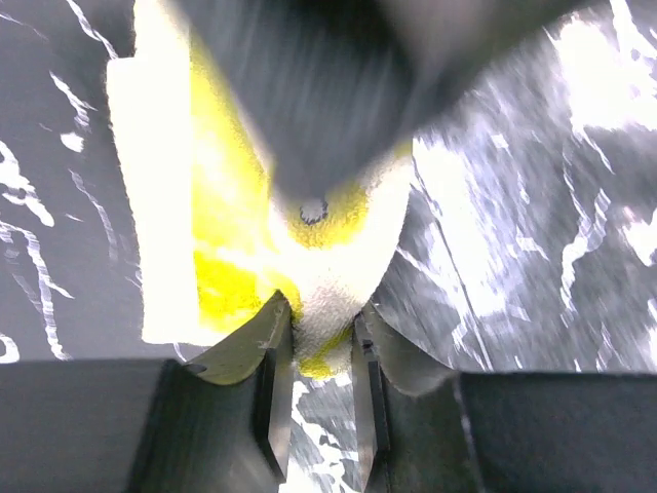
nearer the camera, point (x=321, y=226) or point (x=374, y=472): point (x=374, y=472)
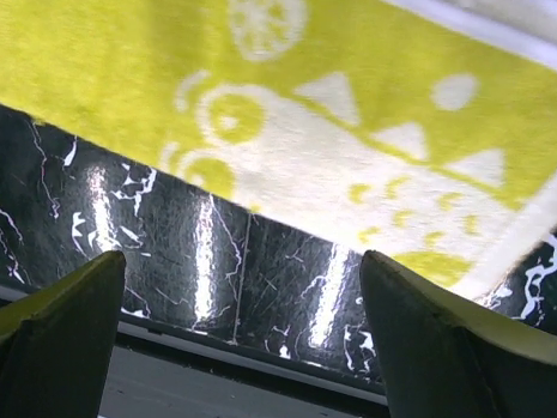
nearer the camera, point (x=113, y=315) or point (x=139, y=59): point (x=113, y=315)
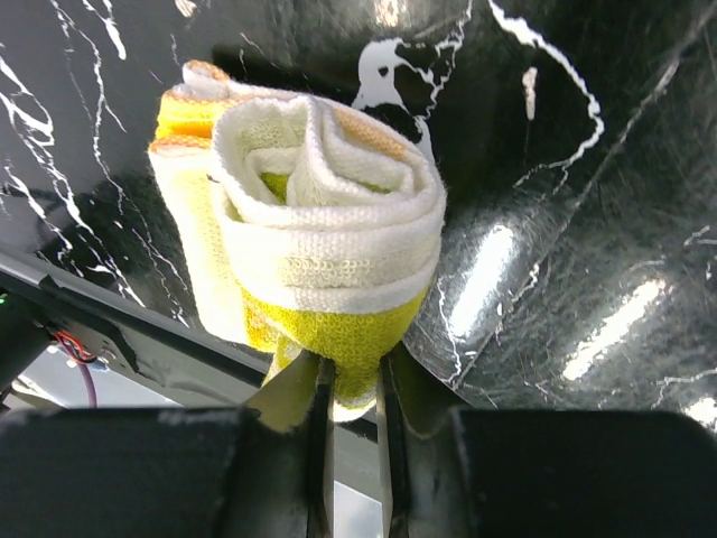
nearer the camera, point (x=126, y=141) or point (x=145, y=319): point (x=126, y=141)
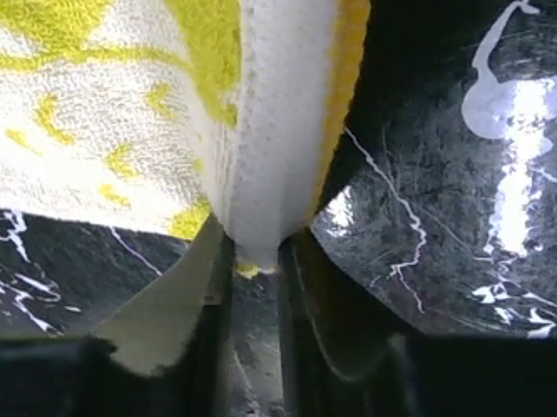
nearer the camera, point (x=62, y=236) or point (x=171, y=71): point (x=171, y=71)
